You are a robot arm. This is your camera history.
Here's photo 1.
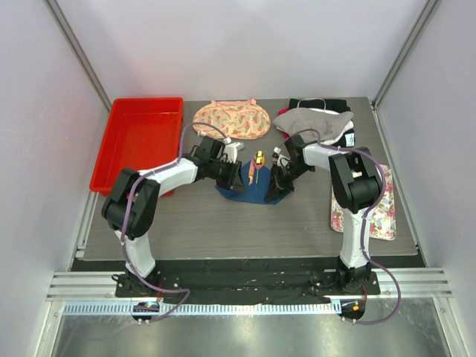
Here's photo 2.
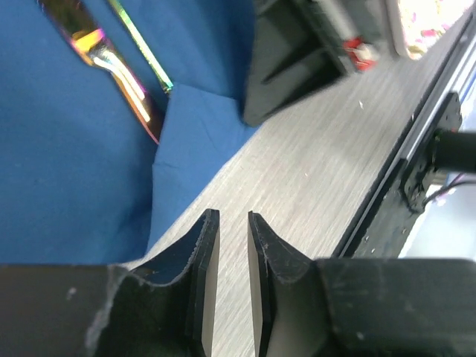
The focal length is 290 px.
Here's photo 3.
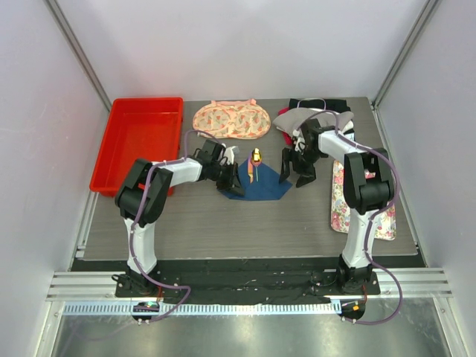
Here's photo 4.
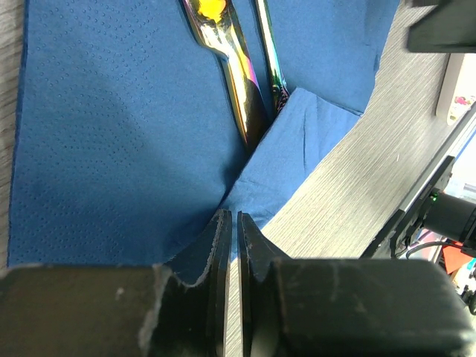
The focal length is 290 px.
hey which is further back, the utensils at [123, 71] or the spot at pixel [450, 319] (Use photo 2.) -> utensils at [123, 71]
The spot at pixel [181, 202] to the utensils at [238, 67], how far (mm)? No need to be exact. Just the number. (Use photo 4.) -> 62
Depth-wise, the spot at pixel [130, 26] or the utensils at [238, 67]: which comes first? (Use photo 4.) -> spot at pixel [130, 26]
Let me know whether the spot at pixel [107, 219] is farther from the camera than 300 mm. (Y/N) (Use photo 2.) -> N
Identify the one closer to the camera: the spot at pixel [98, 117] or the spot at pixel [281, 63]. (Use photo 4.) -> spot at pixel [98, 117]
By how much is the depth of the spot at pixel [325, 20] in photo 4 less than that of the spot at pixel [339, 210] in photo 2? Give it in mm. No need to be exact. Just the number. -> 181
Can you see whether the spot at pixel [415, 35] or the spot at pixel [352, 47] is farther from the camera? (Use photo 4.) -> spot at pixel [352, 47]
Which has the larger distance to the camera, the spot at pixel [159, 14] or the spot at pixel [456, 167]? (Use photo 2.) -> spot at pixel [456, 167]
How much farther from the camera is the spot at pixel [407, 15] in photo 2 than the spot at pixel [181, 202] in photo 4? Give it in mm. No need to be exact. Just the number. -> 216
